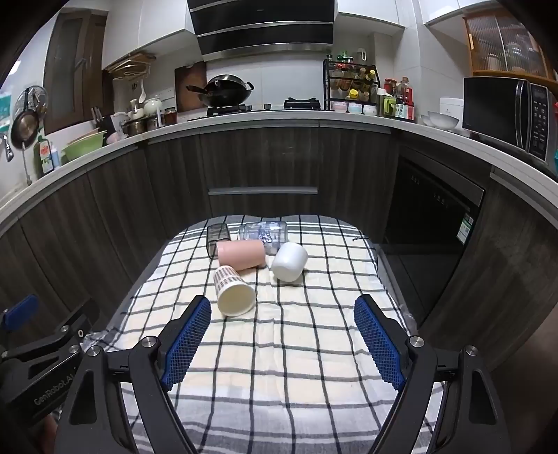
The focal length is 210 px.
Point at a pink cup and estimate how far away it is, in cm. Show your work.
Pixel: (241, 254)
Endpoints: (218, 256), (265, 254)
Apparent size = sqrt((265 - 218)**2 + (256 - 254)**2) = 47 px
Real size ~ 10.5 cm
Depth = focal length * real size / apparent size = 210 * 10.5 / 47 = 46.9 cm
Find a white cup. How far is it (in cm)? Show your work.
Pixel: (289, 262)
Endpoints: (280, 280), (298, 244)
Apparent size = sqrt((298 - 280)**2 + (280 - 244)**2) = 40 px
Real size ~ 8.5 cm
Depth = focal length * real size / apparent size = 210 * 8.5 / 40 = 44.6 cm
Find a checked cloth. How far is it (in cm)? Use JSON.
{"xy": [285, 375], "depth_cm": 28.2}
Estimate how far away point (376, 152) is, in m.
0.91
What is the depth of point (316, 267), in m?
0.49
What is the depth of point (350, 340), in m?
0.33
